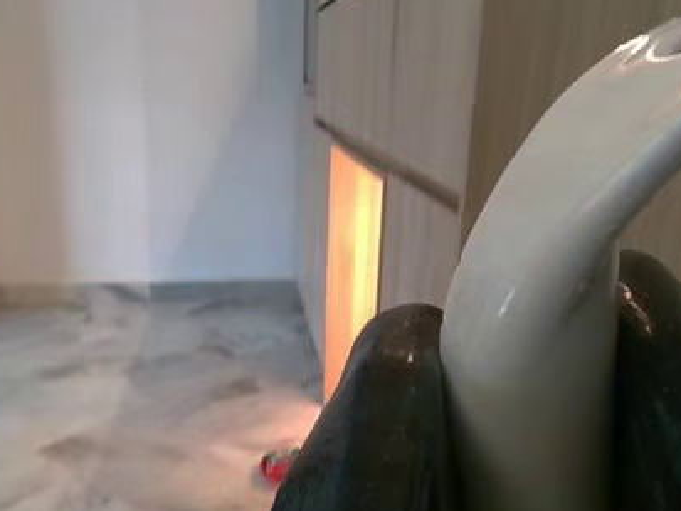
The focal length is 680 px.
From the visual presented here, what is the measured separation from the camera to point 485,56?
0.657 meters

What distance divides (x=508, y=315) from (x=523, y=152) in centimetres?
2.1

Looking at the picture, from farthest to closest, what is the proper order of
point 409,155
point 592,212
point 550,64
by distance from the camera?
1. point 409,155
2. point 550,64
3. point 592,212

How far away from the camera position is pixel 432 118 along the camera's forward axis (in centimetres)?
80.6

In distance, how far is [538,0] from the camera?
0.652m

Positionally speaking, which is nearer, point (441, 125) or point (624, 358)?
point (624, 358)

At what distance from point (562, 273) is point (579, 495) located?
0.086ft

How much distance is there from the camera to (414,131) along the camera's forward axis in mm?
883

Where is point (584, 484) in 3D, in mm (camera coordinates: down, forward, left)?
(25, 70, -26)

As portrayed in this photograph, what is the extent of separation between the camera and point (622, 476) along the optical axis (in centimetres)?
6.7

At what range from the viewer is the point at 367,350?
8.0cm

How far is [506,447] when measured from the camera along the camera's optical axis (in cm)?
6.9

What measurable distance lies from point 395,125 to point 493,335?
37.30 inches

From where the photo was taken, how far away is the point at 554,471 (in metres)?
0.069

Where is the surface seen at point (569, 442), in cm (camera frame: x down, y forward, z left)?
(1.9, 6.8, -2.4)

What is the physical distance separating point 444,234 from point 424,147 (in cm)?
13.8

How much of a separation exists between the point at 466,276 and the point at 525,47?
647 millimetres

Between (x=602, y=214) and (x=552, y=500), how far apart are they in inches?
1.26

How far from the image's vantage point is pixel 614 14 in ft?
2.188

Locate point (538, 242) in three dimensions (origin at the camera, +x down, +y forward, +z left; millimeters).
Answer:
(-1, 64, -19)

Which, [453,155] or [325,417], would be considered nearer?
[325,417]

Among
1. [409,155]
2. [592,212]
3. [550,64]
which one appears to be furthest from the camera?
[409,155]
